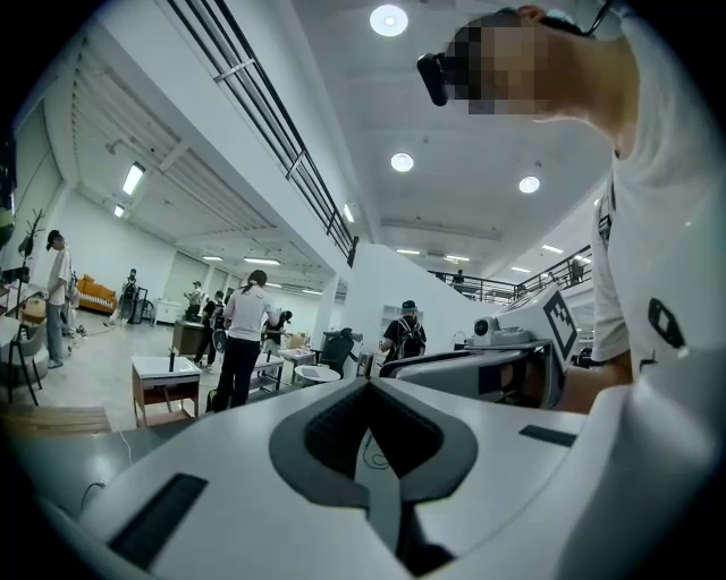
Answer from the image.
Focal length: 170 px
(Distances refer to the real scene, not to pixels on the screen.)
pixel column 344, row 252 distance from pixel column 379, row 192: 99.0 in.
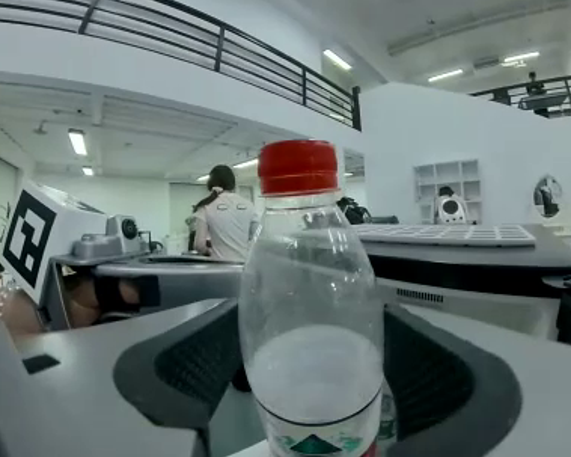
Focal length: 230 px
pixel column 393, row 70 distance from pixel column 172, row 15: 243.0 in.
